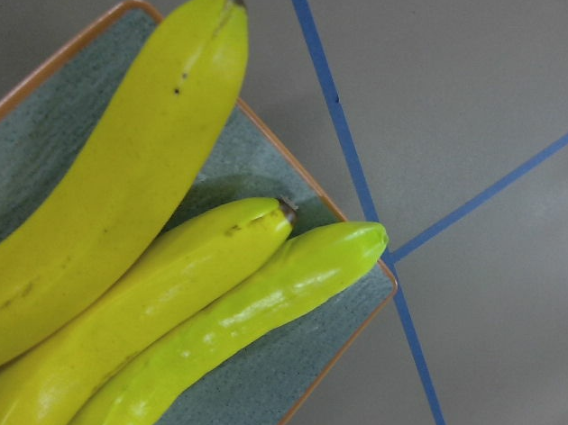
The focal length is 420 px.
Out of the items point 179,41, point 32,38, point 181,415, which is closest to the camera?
point 179,41

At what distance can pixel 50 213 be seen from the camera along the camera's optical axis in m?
0.164

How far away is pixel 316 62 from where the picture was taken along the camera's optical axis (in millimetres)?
269

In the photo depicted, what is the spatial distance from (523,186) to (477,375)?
7.64 inches

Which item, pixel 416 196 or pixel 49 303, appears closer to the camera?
pixel 49 303

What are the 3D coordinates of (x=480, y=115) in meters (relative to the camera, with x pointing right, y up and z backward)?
(0.161, 0.079, -0.342)

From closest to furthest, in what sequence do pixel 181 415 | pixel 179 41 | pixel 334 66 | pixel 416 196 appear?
pixel 179 41
pixel 181 415
pixel 334 66
pixel 416 196

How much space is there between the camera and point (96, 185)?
159 mm

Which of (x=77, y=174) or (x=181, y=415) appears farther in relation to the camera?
(x=181, y=415)

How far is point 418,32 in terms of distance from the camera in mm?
298

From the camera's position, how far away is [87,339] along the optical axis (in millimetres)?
178

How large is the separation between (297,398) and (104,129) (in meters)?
0.186

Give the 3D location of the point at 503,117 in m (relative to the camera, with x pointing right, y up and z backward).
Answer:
(0.186, 0.080, -0.353)

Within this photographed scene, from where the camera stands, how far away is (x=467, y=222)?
1.193 ft

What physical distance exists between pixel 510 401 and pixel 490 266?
18.2 cm

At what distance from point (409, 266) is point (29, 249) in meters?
0.275

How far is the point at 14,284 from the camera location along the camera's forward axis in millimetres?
160

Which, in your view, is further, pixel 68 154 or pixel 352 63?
pixel 352 63

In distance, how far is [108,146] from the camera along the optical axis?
0.157 metres

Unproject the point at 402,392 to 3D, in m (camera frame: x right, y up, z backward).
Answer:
(0.107, -0.163, -0.377)

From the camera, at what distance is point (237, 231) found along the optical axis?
19.4 centimetres

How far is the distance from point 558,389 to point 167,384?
0.507 m

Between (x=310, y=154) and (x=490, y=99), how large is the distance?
6.72 inches
